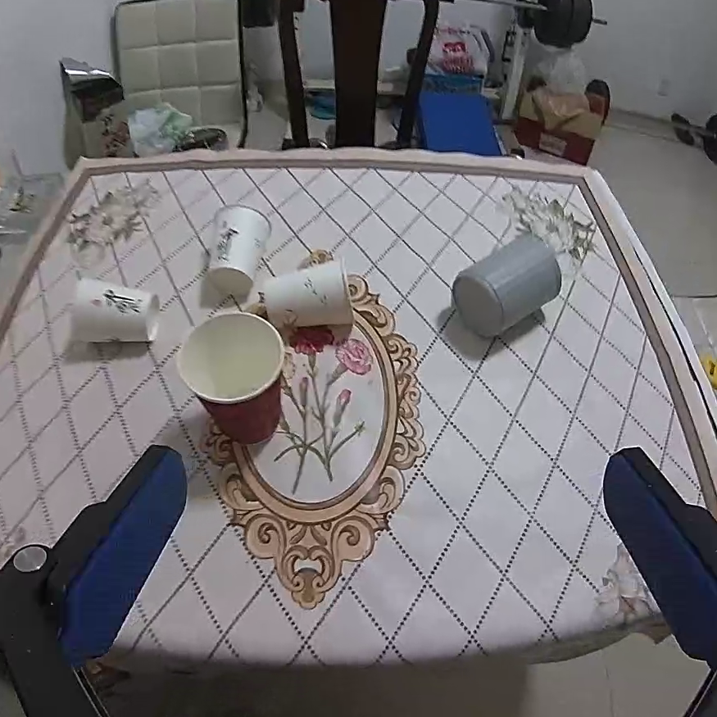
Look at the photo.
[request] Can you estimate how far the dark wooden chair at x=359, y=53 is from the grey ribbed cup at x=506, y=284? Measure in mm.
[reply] About 960 mm, straight-line.
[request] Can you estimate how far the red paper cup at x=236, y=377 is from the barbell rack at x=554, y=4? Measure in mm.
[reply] About 2020 mm, straight-line.
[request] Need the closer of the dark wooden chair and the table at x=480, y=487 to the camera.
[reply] The table.
